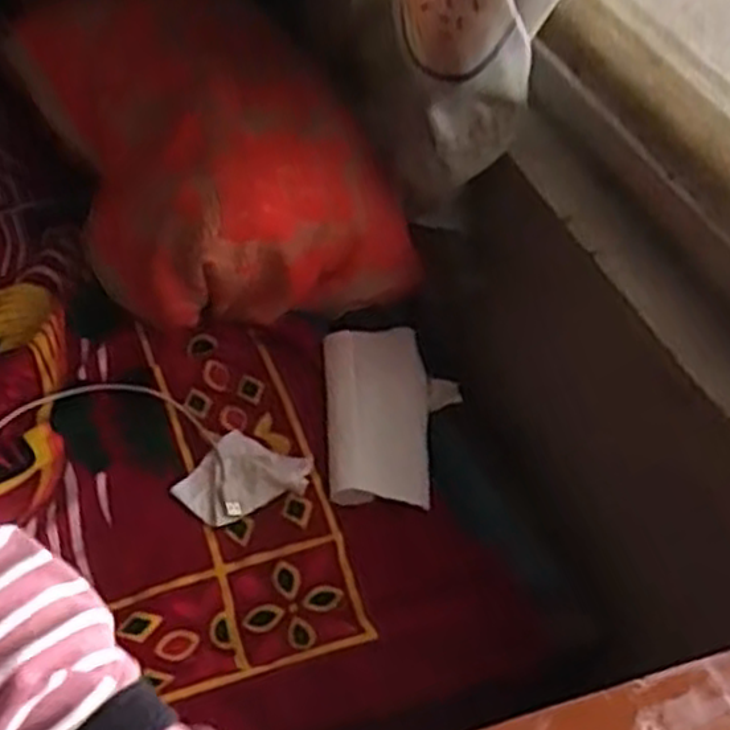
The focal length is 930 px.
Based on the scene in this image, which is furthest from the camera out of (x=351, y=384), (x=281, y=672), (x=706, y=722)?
(x=351, y=384)

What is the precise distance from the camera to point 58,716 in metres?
0.284

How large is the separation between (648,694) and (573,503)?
28.1 centimetres

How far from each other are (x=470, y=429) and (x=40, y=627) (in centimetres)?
59.8

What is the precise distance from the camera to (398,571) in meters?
0.773

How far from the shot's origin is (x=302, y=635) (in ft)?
2.390

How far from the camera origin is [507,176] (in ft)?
2.814

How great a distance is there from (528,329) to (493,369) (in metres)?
0.051

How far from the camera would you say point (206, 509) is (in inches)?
30.21

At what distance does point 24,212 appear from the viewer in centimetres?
104.9

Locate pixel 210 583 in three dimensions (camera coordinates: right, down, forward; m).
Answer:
(-0.125, 0.178, 0.733)

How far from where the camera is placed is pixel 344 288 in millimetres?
923

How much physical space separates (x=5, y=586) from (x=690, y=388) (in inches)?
21.39

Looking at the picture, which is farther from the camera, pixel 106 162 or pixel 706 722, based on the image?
pixel 106 162

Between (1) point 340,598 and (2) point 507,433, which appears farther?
(2) point 507,433

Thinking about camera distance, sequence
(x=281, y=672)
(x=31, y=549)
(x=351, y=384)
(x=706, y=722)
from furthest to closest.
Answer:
(x=351, y=384), (x=281, y=672), (x=706, y=722), (x=31, y=549)

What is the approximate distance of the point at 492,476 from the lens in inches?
32.35

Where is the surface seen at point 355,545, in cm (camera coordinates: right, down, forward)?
(-0.8, 15.3, 77.8)

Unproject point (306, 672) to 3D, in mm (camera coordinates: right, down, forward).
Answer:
(-45, 241, 705)

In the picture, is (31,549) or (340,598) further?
(340,598)

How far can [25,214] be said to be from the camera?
1046 mm

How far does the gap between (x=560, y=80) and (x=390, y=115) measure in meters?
0.149

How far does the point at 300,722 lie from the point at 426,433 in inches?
11.79
